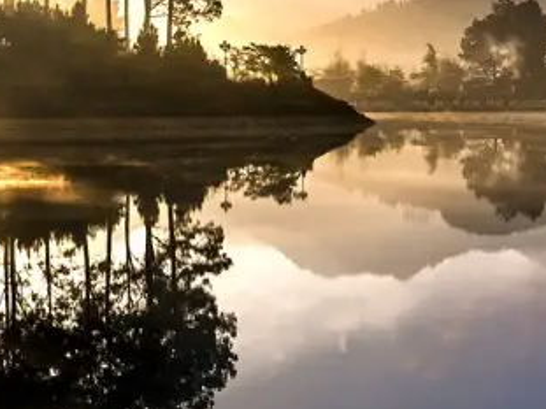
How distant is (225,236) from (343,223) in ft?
12.8

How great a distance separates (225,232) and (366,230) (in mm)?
3544

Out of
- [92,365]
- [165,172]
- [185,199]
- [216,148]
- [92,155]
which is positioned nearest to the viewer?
[92,365]

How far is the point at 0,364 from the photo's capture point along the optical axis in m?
12.0

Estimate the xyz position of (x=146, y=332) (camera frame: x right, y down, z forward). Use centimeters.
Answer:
(-184, 182, 1372)

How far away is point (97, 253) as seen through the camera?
1940 centimetres

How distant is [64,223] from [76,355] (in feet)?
34.5

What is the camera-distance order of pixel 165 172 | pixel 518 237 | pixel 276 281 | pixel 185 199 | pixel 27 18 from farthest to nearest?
1. pixel 27 18
2. pixel 165 172
3. pixel 185 199
4. pixel 518 237
5. pixel 276 281

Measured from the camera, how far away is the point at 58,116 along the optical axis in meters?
58.4

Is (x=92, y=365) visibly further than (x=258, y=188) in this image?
No

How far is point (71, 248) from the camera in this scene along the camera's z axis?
19.8m

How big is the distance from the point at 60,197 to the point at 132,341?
1464 centimetres

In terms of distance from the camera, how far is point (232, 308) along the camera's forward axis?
50.9 ft

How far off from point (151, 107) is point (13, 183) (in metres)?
34.2

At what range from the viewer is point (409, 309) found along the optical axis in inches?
617

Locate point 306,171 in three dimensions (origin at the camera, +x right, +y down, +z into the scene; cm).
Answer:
(137, -149, 4069)

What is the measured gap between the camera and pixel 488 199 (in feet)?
99.6

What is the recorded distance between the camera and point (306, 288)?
17.2m

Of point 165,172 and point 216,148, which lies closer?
point 165,172

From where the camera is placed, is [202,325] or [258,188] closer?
[202,325]

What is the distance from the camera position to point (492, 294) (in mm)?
16850

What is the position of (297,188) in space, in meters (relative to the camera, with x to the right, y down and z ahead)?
(0.81, -0.60, 33.27)

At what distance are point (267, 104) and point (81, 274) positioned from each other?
54310 mm
